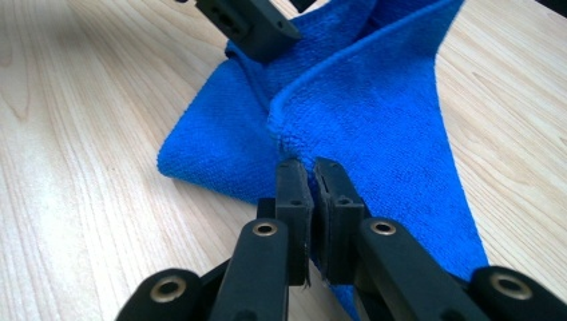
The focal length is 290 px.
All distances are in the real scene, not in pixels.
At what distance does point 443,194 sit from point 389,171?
0.031m

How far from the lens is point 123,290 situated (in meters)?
0.120

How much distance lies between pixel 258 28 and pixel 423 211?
0.371 feet

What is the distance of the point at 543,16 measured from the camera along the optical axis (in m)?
0.304

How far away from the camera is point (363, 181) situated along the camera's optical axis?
147 millimetres

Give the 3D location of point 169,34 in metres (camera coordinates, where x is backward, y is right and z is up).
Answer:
(-0.213, -0.084, 0.093)

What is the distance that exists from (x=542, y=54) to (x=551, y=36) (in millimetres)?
40

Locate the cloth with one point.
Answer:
(373, 106)

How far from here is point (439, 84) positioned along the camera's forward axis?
0.220 metres

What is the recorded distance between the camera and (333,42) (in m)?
0.160

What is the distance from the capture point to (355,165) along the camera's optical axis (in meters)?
0.148

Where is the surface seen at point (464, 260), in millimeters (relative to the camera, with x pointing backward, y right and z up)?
(-122, 77, -42)

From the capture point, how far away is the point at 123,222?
5.34 inches

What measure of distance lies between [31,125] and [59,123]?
0.013 metres

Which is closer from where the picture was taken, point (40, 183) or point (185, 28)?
point (40, 183)

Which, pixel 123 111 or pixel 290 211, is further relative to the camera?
pixel 123 111

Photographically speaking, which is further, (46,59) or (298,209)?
(46,59)

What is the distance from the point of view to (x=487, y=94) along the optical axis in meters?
0.222
